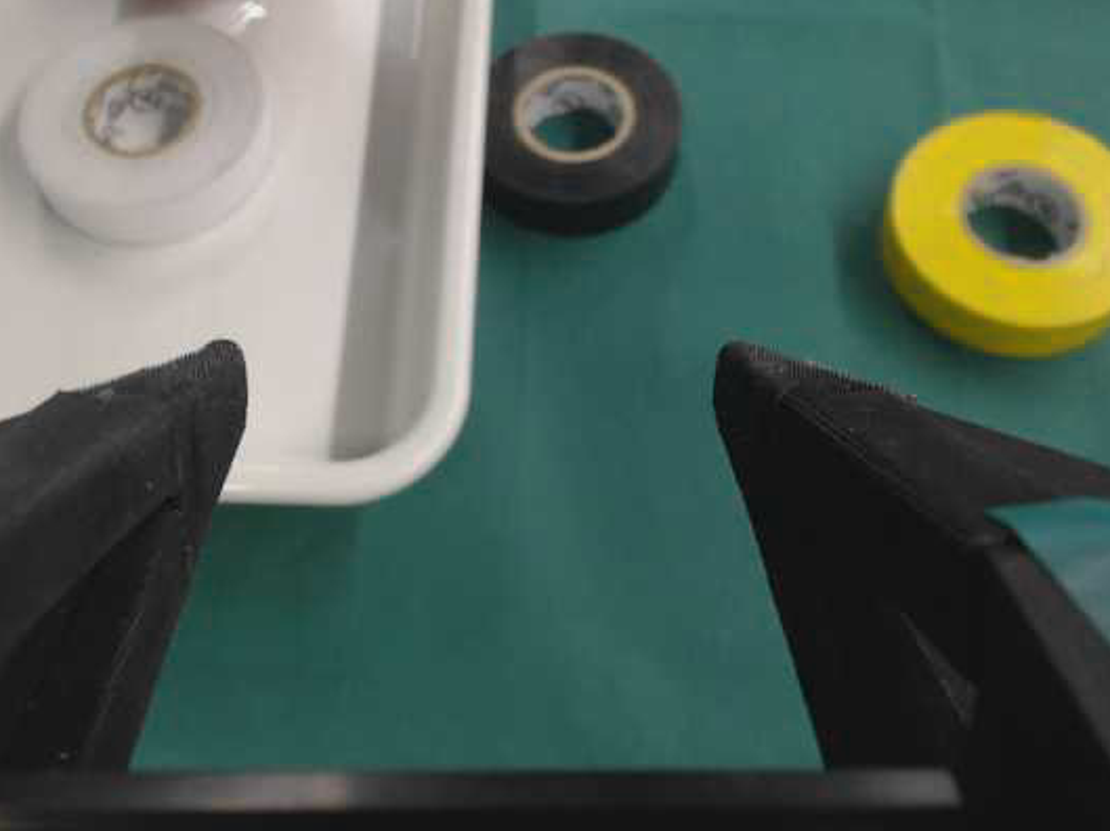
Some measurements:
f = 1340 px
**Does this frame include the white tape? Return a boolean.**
True

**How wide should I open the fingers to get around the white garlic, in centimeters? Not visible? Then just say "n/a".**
n/a

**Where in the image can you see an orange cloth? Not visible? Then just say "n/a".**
n/a

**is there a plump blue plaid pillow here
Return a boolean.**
False

